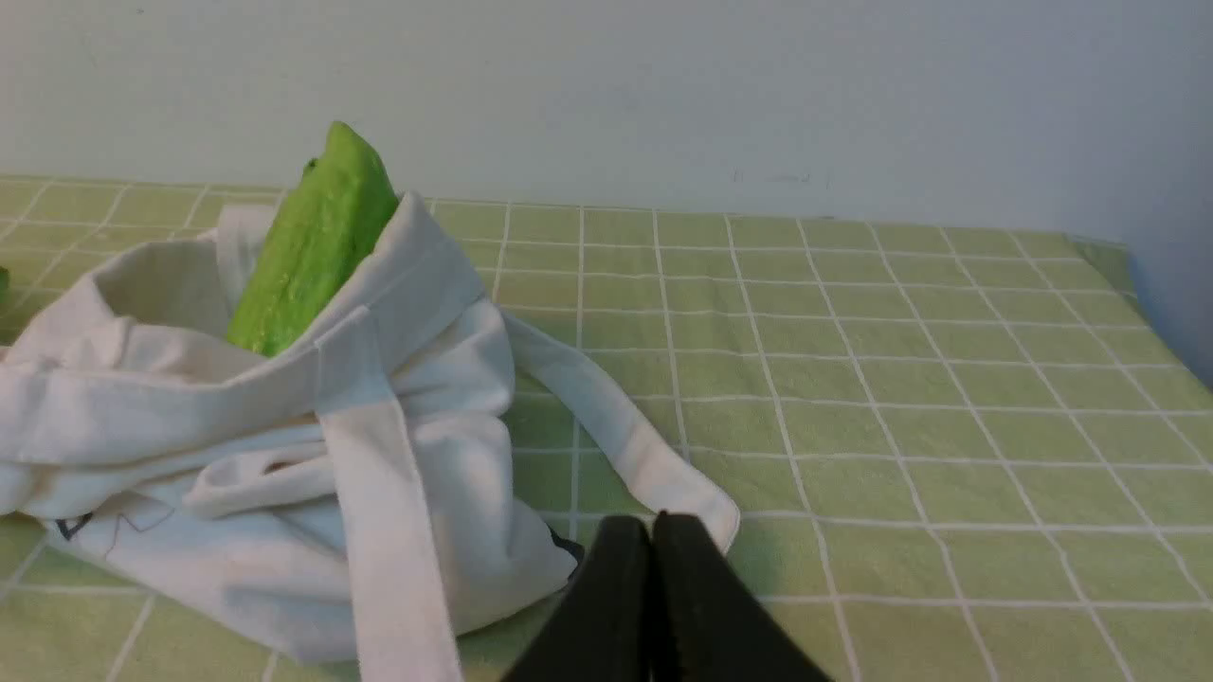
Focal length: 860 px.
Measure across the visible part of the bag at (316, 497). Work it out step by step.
Real size ~ 14.0 cm
Edges: (206, 614), (496, 308)
Size in the image = sqrt((496 - 206)**2 + (614 - 308)**2) = 422 px
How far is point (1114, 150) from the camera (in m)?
0.558
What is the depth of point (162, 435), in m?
0.249
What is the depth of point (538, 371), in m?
0.398
